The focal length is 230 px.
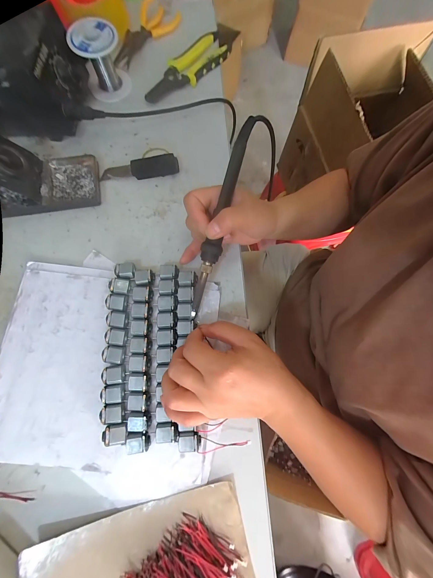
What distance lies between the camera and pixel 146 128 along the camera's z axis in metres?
0.33

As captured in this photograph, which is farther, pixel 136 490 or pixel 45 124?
pixel 45 124

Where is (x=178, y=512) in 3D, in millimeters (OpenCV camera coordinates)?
(-39, 230, 237)

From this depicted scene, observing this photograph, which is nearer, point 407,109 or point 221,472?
point 221,472

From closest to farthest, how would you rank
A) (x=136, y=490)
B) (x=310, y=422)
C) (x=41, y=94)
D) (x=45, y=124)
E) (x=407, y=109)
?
(x=310, y=422), (x=136, y=490), (x=41, y=94), (x=45, y=124), (x=407, y=109)

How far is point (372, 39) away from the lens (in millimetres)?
416

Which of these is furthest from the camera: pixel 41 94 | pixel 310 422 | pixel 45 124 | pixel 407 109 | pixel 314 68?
pixel 407 109

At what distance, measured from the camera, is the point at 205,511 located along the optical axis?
237 mm

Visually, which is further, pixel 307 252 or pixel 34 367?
pixel 307 252

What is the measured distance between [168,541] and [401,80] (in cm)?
87.3

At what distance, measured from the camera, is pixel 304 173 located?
0.57 metres

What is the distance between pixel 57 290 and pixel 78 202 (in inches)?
4.58

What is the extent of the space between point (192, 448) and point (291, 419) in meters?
0.10

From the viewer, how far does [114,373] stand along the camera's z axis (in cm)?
25.0

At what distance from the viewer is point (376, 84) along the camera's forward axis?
49.8 centimetres

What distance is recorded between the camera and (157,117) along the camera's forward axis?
0.33m

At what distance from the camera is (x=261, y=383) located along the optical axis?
0.668ft

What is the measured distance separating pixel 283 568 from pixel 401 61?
1497 mm

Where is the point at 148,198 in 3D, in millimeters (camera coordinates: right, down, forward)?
(-93, -124, 316)

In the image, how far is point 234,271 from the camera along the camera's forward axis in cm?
29.6

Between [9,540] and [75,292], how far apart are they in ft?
0.83

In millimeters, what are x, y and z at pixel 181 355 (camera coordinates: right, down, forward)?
(-34, 63, 219)

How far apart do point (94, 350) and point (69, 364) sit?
0.03 meters
